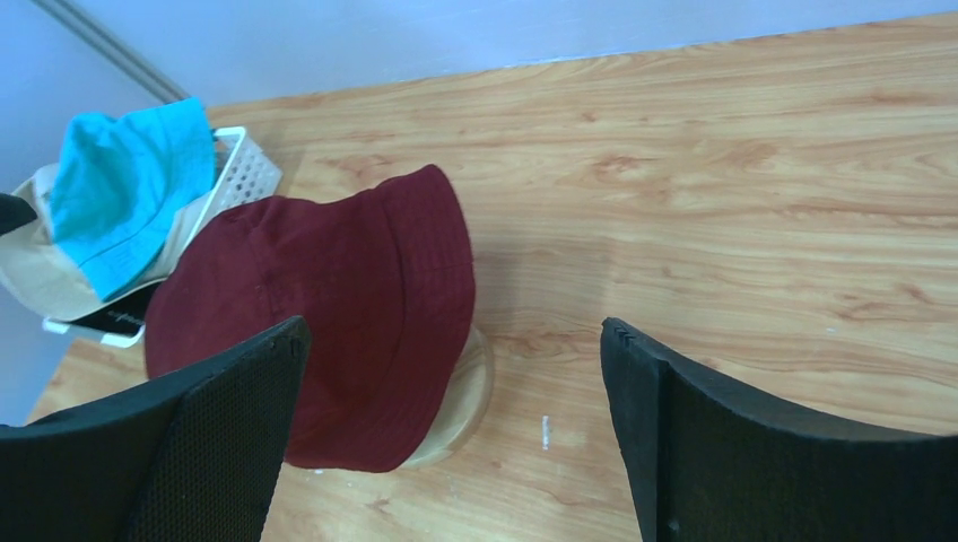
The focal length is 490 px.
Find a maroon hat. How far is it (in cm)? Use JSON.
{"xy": [357, 262], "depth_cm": 27.3}
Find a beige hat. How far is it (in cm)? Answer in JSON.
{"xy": [41, 276], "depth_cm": 59.2}
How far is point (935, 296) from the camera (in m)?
0.324
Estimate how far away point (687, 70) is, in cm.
48.6
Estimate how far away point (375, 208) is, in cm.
29.7
